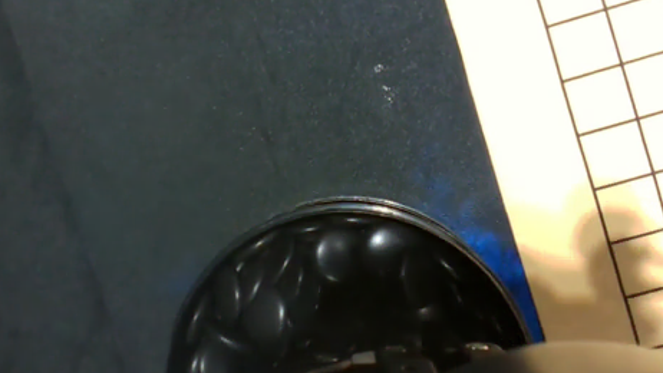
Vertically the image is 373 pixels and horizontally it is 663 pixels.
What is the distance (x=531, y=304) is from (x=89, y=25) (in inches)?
8.65

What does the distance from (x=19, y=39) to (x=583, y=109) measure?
23.9cm

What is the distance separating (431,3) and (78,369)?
0.218 meters

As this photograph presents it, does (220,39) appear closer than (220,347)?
No

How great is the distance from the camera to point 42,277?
0.924 feet

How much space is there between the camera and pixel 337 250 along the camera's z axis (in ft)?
0.765

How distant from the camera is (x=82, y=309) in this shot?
281 mm

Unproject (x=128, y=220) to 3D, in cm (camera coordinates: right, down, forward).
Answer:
(-8.8, 1.5, 27.8)

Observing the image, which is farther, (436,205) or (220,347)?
(436,205)

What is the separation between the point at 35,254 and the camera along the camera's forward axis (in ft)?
0.923

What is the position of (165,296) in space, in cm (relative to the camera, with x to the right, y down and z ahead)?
(-7.2, 4.8, 27.9)

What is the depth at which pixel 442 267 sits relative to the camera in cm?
22.5

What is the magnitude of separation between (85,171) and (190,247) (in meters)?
0.057

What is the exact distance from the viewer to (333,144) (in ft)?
0.893

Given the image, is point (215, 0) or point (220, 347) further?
point (215, 0)

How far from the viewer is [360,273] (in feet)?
0.759

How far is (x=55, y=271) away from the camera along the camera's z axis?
281 millimetres

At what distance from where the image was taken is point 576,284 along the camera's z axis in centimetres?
26.8

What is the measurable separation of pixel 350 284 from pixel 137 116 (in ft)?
0.394

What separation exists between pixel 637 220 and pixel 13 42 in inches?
10.68

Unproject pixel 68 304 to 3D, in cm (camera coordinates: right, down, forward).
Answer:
(-11.6, 5.2, 28.1)
